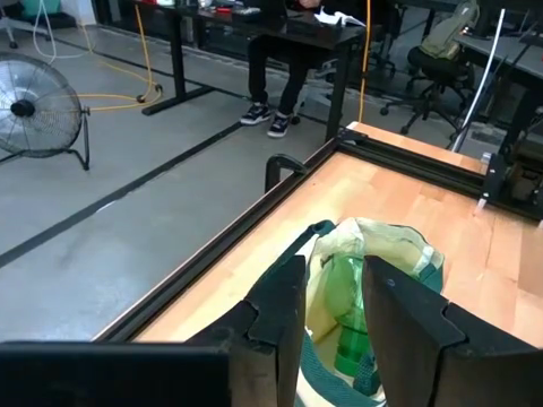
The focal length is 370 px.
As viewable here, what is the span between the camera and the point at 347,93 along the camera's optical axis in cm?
345.4

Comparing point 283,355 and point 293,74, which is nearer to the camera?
point 283,355

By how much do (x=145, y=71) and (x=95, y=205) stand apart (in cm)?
219.5

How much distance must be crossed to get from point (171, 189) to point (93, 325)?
3.016 ft

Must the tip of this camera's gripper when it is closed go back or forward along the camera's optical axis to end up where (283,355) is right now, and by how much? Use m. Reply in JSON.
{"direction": "back", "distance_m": 0.046}

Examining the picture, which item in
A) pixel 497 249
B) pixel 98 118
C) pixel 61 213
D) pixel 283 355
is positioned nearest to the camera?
pixel 283 355

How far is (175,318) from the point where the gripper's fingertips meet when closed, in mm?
382

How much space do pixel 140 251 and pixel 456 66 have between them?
2.60m

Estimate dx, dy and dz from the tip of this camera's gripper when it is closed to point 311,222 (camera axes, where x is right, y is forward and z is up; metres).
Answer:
(0.049, 0.497, -0.011)

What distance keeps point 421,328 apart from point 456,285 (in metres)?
0.52

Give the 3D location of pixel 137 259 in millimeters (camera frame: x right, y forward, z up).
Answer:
(-601, 1693, -253)

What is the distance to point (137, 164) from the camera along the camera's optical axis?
2.35 m

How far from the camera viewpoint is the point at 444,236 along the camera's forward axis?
594mm

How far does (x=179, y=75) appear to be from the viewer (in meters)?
3.17

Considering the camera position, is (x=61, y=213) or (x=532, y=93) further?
(x=61, y=213)

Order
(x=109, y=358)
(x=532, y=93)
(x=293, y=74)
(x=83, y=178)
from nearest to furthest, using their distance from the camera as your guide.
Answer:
(x=109, y=358)
(x=532, y=93)
(x=83, y=178)
(x=293, y=74)

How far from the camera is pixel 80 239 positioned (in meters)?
1.79

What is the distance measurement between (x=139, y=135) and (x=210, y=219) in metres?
1.12

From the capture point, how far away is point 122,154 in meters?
2.44

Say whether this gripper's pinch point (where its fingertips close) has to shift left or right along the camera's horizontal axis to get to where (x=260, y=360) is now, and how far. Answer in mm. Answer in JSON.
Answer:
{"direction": "left", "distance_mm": 20}

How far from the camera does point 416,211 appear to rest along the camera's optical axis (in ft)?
2.12

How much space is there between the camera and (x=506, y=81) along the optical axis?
45.87 inches

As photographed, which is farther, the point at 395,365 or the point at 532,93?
the point at 532,93

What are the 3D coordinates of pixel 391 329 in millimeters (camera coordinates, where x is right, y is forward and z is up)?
(26, 78, -27)

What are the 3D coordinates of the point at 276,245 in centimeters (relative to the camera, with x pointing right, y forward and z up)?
(0.9, 55.6, -6.4)

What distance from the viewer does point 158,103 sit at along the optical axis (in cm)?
310.8

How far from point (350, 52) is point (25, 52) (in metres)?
3.49
